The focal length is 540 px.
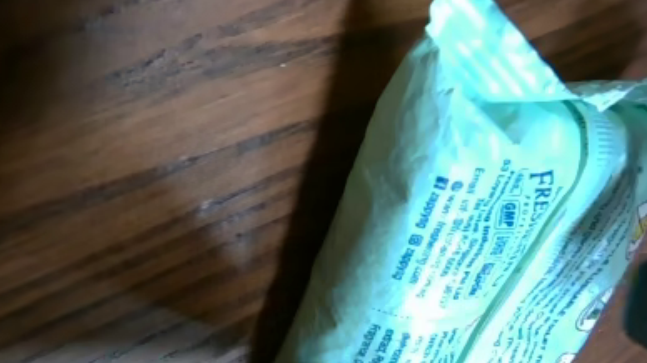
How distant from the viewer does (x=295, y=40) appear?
2.99 inches

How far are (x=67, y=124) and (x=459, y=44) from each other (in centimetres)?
5.5

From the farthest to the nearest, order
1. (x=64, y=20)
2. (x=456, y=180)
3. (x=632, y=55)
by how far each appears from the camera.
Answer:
(x=632, y=55)
(x=456, y=180)
(x=64, y=20)

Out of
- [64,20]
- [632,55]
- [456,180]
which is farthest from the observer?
[632,55]

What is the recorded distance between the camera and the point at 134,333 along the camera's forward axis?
0.084m

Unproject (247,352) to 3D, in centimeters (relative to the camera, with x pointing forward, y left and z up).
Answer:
(10.0, 1.4, -3.2)

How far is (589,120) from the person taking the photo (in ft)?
0.296

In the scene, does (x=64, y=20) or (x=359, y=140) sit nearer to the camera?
(x=64, y=20)

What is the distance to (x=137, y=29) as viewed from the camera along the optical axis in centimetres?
6.4

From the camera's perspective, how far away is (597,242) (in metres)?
0.101

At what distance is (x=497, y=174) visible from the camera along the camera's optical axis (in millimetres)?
82

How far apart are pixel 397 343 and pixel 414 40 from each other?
0.048 meters

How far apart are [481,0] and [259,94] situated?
3.5 cm

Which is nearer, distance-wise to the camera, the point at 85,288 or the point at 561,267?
the point at 85,288

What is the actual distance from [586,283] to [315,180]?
0.057 meters

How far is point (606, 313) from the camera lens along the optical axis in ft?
0.597

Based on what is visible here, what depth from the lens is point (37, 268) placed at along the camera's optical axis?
7.1cm

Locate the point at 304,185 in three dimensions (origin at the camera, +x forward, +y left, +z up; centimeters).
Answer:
(8.9, 0.3, -0.1)

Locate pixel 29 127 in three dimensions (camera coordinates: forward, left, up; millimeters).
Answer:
(63, 35, 6)

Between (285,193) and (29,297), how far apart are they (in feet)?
0.133

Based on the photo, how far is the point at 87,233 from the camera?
73mm
